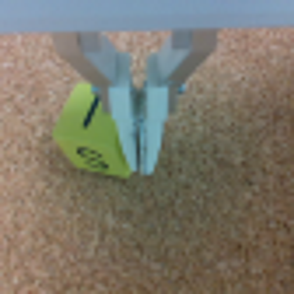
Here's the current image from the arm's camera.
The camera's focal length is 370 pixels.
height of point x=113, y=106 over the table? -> 19 mm
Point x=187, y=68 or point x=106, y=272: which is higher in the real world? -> point x=187, y=68
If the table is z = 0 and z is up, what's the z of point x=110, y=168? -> 19 mm
